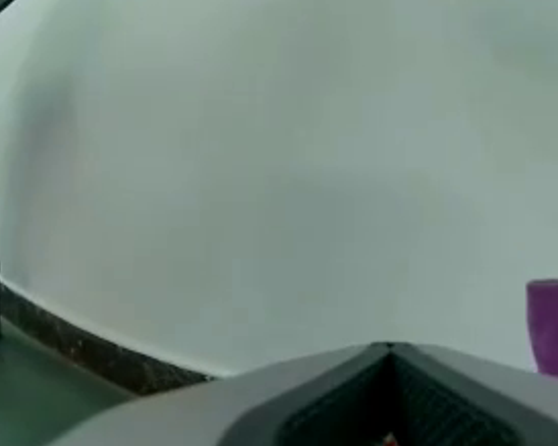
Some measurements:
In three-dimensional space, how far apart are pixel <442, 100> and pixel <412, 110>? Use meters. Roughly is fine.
approximately 0.05m
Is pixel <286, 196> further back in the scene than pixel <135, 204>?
no
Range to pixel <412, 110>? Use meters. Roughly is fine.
approximately 0.37m
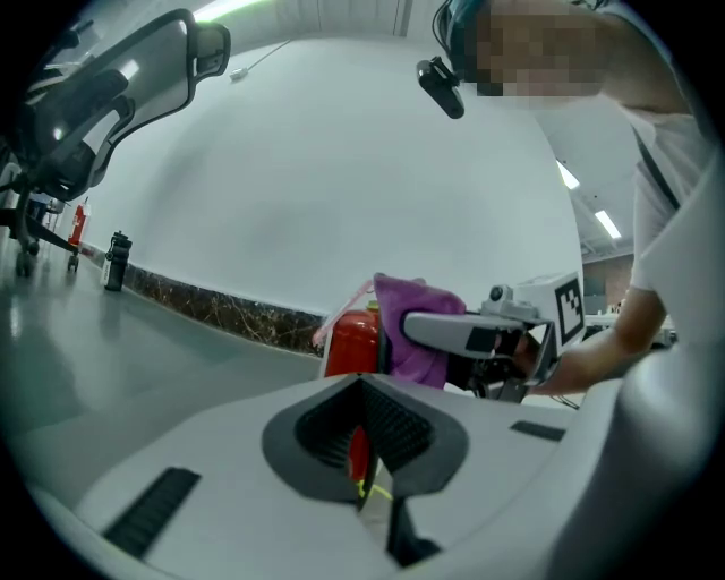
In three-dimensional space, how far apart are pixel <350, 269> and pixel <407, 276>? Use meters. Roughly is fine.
approximately 0.13m
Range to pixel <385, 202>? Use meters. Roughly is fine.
approximately 0.40m
